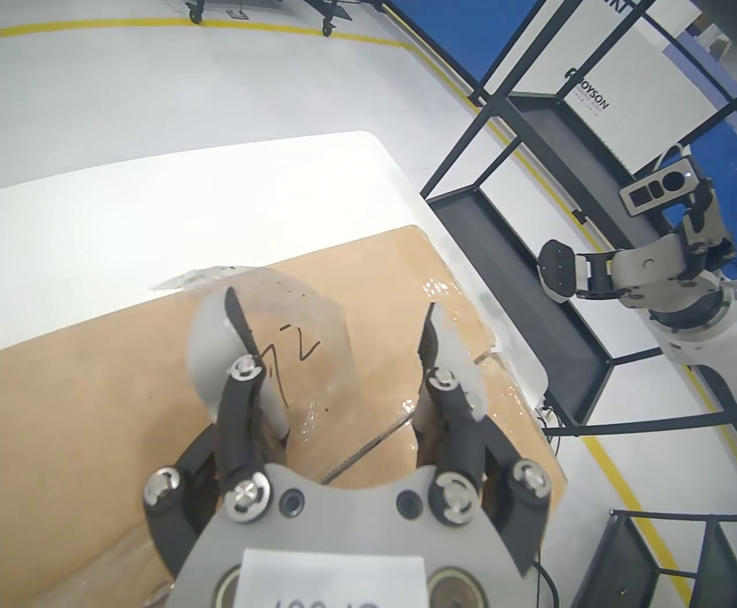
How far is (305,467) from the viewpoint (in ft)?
0.429

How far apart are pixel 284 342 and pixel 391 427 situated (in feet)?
0.253

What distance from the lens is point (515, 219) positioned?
6.145 ft

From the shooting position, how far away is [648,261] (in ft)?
0.736

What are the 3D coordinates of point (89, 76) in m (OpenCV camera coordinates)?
(-1.180, -1.047, 1.087)

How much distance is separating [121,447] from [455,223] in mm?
968

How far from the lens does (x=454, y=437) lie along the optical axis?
0.070m

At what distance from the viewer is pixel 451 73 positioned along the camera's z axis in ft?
8.412

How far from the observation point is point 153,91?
3.860ft

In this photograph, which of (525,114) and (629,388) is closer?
(525,114)

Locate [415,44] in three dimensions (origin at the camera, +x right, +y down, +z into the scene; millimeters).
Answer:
(629, -2631, 2582)

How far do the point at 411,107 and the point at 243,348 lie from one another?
8.118 ft

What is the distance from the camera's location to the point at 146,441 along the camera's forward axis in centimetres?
11.2

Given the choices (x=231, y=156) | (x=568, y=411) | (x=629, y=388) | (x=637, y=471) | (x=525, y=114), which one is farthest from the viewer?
(x=629, y=388)

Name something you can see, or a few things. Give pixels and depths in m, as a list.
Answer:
- box (103, 380): 0.114 m

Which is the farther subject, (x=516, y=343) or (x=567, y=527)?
(x=567, y=527)

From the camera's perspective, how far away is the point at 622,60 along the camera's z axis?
1.622 m

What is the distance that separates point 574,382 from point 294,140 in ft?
3.213
